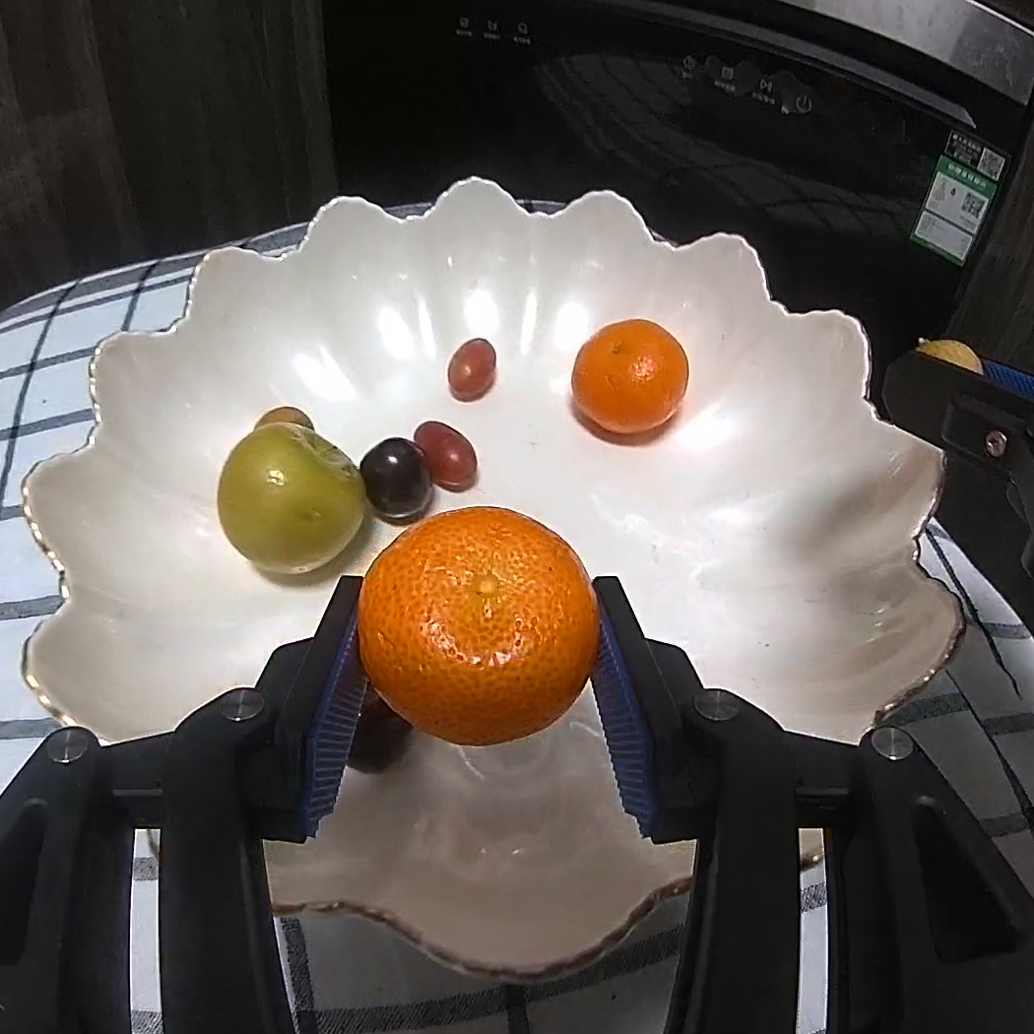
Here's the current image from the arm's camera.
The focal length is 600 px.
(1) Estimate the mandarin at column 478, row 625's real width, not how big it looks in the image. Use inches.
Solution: 1.6 in.
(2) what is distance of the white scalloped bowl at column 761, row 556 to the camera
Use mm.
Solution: 193 mm.
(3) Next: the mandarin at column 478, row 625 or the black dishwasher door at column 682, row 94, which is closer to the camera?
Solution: The mandarin.
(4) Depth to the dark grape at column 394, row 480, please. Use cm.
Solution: 20.1 cm.
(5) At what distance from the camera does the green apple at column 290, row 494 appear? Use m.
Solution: 0.172 m.
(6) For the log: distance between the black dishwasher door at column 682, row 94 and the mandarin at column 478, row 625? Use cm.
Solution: 40.8 cm.
